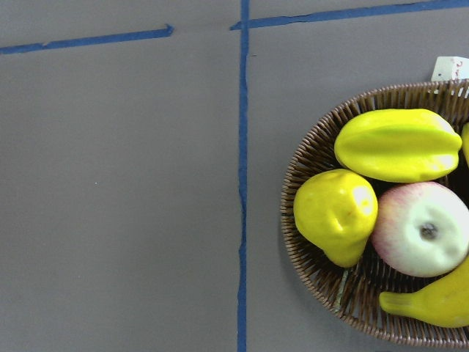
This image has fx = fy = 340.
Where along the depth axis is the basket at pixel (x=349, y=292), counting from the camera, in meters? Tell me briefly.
The camera is separated from the basket at pixel (x=349, y=292) by 0.324 m.
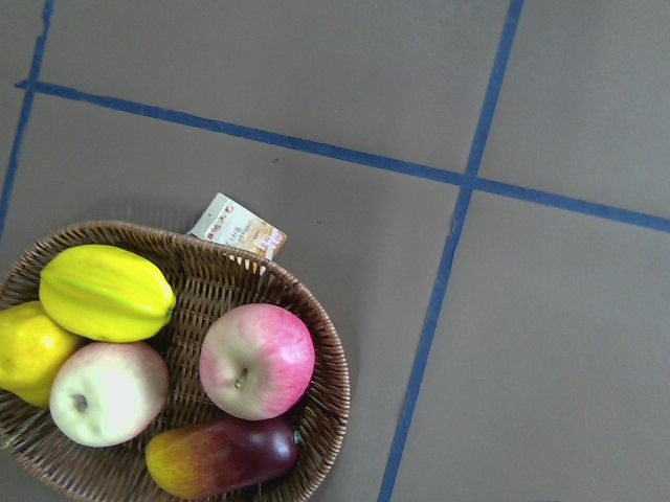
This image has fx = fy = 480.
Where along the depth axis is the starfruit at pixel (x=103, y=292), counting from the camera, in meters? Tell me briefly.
The camera is separated from the starfruit at pixel (x=103, y=292) by 0.354 m.
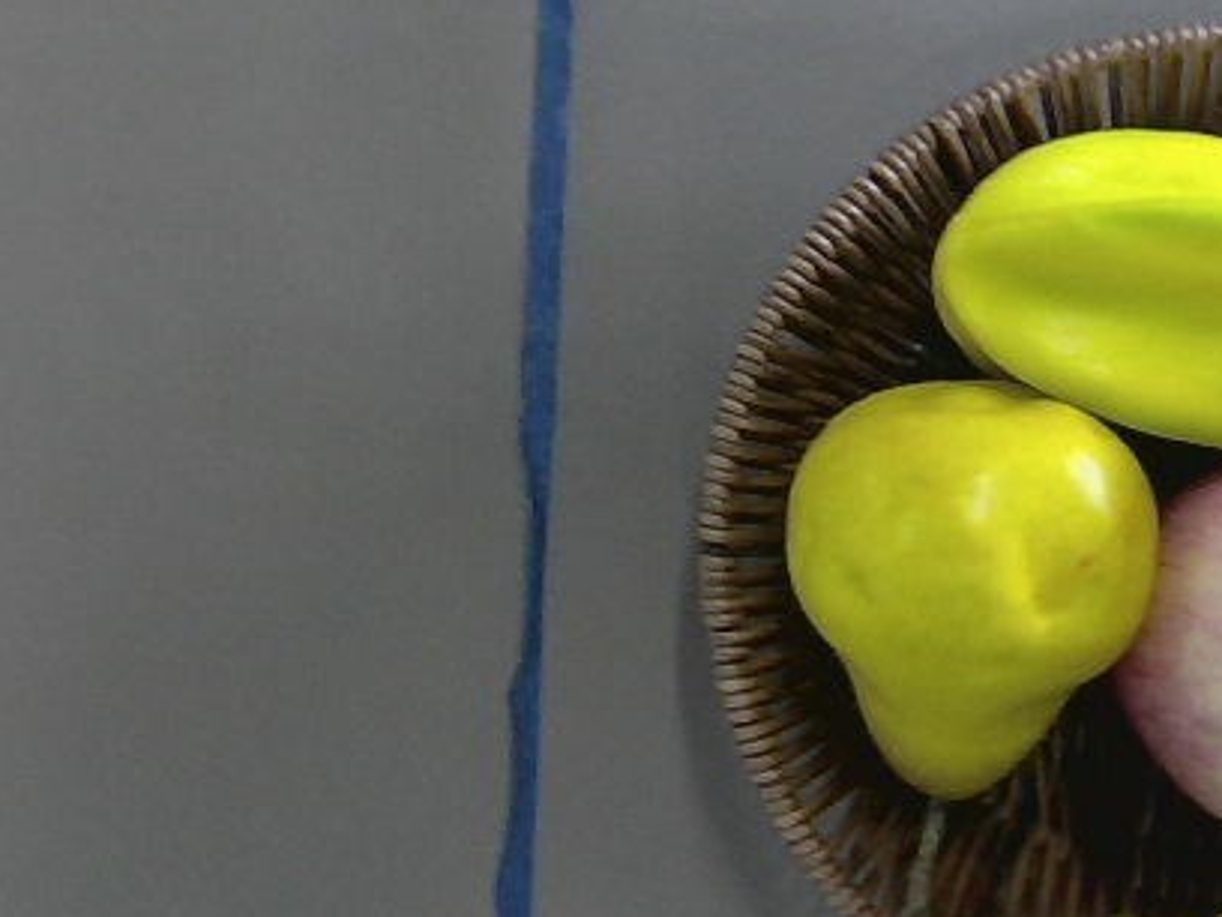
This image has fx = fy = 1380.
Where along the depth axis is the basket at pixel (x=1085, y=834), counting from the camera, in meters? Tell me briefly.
The camera is separated from the basket at pixel (x=1085, y=834) by 0.323 m.
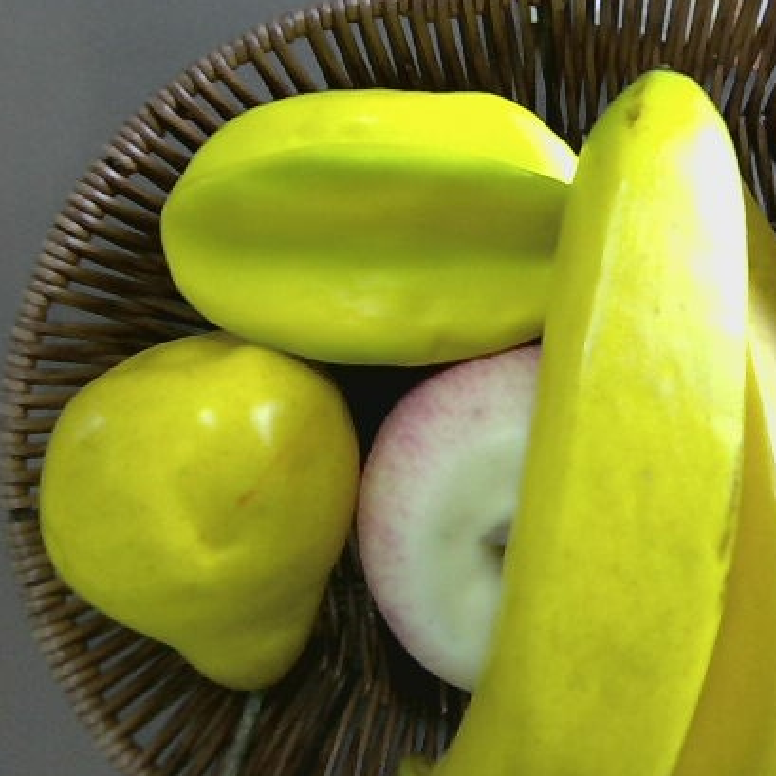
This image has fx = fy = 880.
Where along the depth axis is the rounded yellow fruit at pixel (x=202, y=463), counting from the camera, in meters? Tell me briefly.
The camera is separated from the rounded yellow fruit at pixel (x=202, y=463) by 0.178 m.
